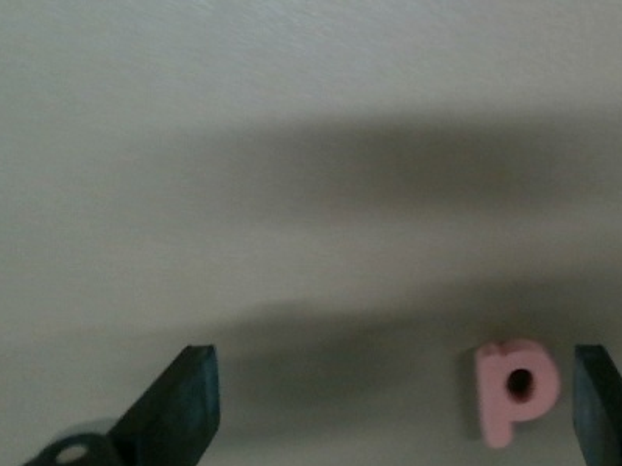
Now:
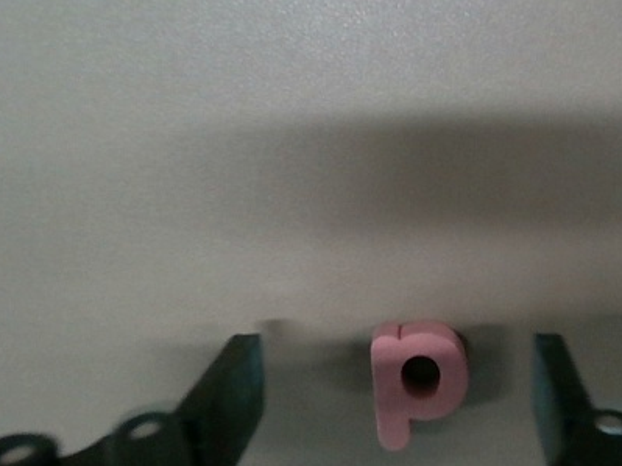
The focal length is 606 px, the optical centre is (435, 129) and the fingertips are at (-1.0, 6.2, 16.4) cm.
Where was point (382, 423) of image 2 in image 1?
[489, 425]
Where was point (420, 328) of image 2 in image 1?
[519, 346]
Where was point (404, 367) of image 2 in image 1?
[507, 379]
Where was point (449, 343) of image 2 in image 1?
[543, 358]
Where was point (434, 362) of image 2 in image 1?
[531, 373]
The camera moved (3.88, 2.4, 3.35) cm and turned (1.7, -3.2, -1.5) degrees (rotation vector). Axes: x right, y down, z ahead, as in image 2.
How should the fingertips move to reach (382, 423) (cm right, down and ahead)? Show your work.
In image 1: (489, 425)
Lens distortion: small
With the camera's turn undone = (489, 425) rotated by (-1.7, 3.2, 1.5) degrees = (516, 451)
Disparity in x = 516 - 382 = 134 px
Pixels from centre = 516 - 435 = 81 px
Depth = (focal length · move right - pixels from centre · move ahead) / disparity = (606 · 3.88 - 81 · 3.35) / 134 = (2351.28 - 271.35) / 134 = 2079.93 / 134 = 15.5 cm
Right of the camera = (x - centre x) · depth / focal length = (382 - 435) · 15.5 / 606 = -1.4 cm
Down from the camera = (y - centre y) · depth / focal length = (423 - 129) · 15.5 / 606 = 7.5 cm
Offset = (right, down, depth) - fingertips = (-1.4, 7.5, 15.5) - (-1.0, 6.2, 16.4) = (-0.4, 1.3, -0.9) cm
Between the fingers? maybe
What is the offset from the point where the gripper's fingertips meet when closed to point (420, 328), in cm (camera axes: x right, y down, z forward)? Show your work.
In image 1: (519, 346)
Lens distortion: small
With the camera's turn undone = (519, 346) rotated by (-1.7, 3.2, 1.5) degrees = (549, 371)
Disparity in x = 549 - 420 = 129 px
Pixels from centre = 549 - 435 = 114 px
Depth = (focal length · move right - pixels from centre · move ahead) / disparity = (606 · 3.88 - 114 · 3.35) / 129 = (2351.28 - 381.9) / 129 = 1969.38 / 129 = 15.3 cm
Right of the camera = (x - centre x) · depth / focal length = (420 - 435) · 15.3 / 606 = -0.4 cm
Down from the camera = (y - centre y) · depth / focal length = (328 - 129) · 15.3 / 606 = 5.0 cm
Offset = (right, down, depth) - fingertips = (-0.4, 5.0, 15.3) - (-1.0, 6.2, 16.4) = (0.6, -1.2, -1.1) cm
Between the fingers? maybe
